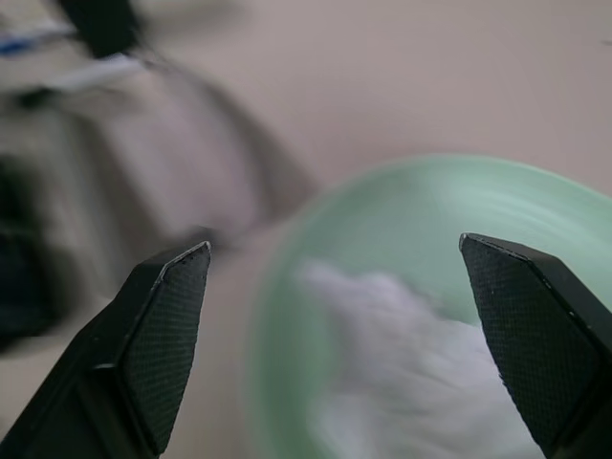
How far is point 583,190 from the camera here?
0.199 metres

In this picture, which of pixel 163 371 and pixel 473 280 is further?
pixel 473 280

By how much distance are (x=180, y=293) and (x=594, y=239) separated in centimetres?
21.0

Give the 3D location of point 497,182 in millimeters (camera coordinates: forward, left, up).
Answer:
(215, -112, 27)

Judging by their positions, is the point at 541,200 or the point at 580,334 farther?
the point at 541,200

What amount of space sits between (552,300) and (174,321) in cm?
7.0

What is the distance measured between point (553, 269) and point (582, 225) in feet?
0.525

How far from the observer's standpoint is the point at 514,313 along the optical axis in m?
0.078

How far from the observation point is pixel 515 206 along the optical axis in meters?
0.209

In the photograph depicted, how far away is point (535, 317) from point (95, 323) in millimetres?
79

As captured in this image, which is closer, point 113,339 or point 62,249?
point 113,339

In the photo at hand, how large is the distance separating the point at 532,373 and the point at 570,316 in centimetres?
1.6

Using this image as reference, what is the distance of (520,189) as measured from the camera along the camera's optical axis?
0.213m

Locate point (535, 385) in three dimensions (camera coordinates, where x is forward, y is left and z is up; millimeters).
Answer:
(71, -44, -30)

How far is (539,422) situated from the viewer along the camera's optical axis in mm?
70

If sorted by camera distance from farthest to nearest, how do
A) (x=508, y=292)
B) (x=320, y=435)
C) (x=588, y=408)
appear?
1. (x=320, y=435)
2. (x=508, y=292)
3. (x=588, y=408)

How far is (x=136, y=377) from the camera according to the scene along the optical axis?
0.060 metres

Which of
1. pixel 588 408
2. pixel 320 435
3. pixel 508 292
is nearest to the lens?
pixel 588 408

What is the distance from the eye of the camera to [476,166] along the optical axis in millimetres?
216

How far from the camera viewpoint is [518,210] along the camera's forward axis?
0.207m

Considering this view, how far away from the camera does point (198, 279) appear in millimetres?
93

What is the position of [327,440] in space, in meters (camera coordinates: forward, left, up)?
(0.150, -0.010, -0.084)
